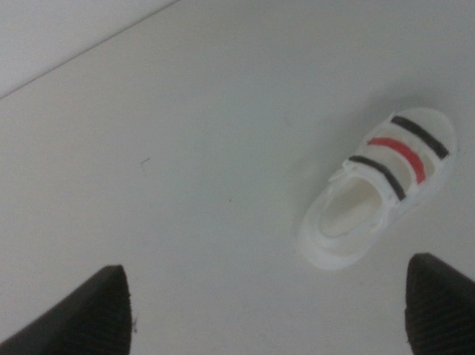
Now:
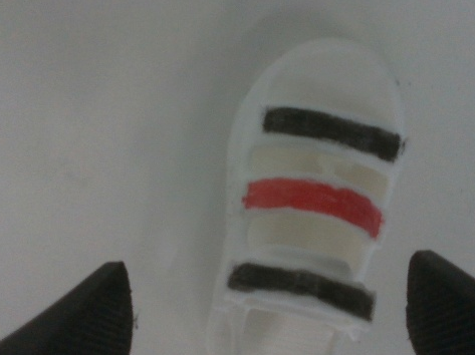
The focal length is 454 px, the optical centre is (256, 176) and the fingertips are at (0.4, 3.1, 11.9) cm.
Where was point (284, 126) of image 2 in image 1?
[400, 123]
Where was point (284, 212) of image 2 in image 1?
[385, 148]
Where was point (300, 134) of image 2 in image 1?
[406, 128]
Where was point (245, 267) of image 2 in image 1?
[357, 156]
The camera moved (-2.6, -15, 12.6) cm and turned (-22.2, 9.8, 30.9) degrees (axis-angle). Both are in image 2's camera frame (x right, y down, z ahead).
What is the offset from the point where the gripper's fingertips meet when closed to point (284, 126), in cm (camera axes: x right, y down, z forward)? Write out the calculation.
Same point in image 1: (400, 123)
Lens distortion: small
With the camera's turn undone = (400, 123) rotated by (22.2, -9.8, -30.9) degrees = (233, -118)
Disparity in y = -118 − 126 = -244 px
Pixels from centre = -118 − 176 = -294 px
Depth = (focal length × move down − pixels from centre × move ahead) ÷ disparity = (454 × (-15) − (-294) × 12.6) ÷ (-244) = (-6810 − (-3704.4)) ÷ (-244) = -3105.6 ÷ (-244) = 12.7 cm
Right of the camera = (x − centre x) × depth ÷ focal length = (284 − 256) × 12.7 ÷ 454 = 0.8 cm
Down from the camera = (y − centre y) × depth ÷ focal length = (126 − 176) × 12.7 ÷ 454 = -1.4 cm
From the fingertips = (right, down, depth) − fingertips = (0.8, -1.4, 12.7) − (0.4, 3.1, 11.9) = (0.4, -4.5, 0.8) cm
Between the fingers? no
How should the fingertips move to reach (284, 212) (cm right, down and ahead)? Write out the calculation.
Same point in image 1: (385, 148)
Lens distortion: small
With the camera's turn undone = (385, 148) rotated by (22.2, -9.8, -30.9) degrees = (233, -81)
Disparity in y = -81 − 212 = -293 px
Pixels from centre = -81 − 176 = -257 px
Depth = (focal length × move down − pixels from centre × move ahead) ÷ disparity = (454 × (-15) − (-257) × 12.6) ÷ (-293) = (-6810 − (-3238.2)) ÷ (-293) = -3571.8 ÷ (-293) = 12.2 cm
Right of the camera = (x − centre x) × depth ÷ focal length = (284 − 256) × 12.2 ÷ 454 = 0.8 cm
Down from the camera = (y − centre y) × depth ÷ focal length = (212 − 176) × 12.2 ÷ 454 = 1.0 cm
From the fingertips = (right, down, depth) − fingertips = (0.8, 1.0, 12.2) − (0.4, 3.1, 11.9) = (0.4, -2.1, 0.3) cm
Between the fingers? no
